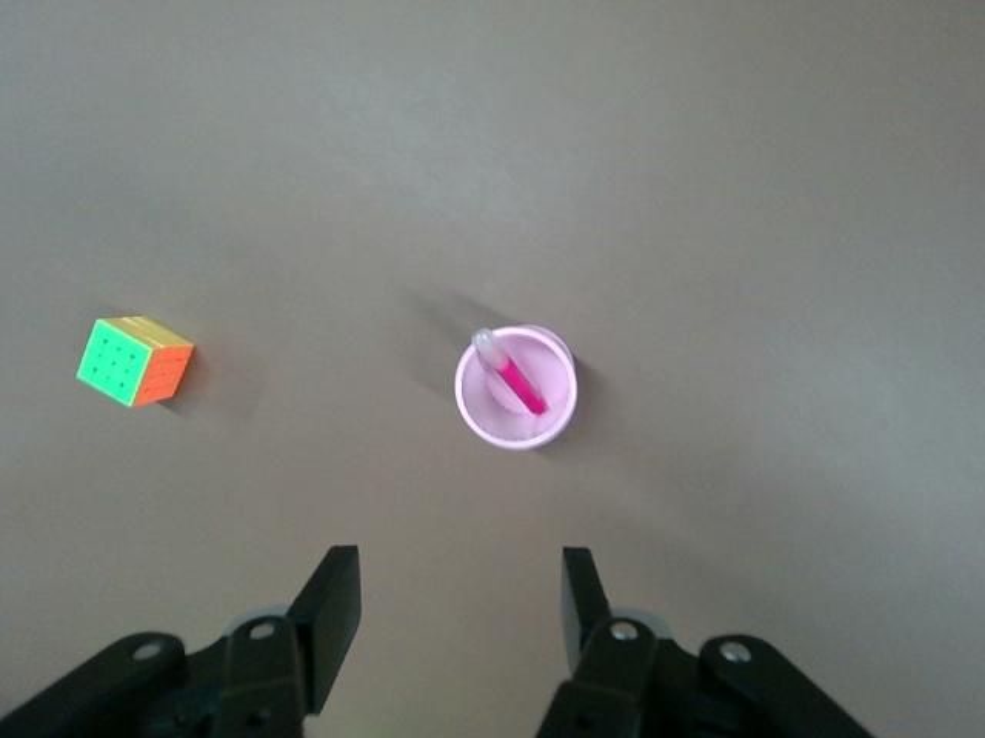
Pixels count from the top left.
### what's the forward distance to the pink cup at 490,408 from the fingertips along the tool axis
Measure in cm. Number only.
33.7

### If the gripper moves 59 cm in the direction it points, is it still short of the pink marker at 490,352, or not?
No

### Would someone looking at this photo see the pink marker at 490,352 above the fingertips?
Yes

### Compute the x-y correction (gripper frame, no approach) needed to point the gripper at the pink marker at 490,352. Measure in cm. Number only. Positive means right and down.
0.5, -5.5

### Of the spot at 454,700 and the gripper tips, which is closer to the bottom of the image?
The spot at 454,700

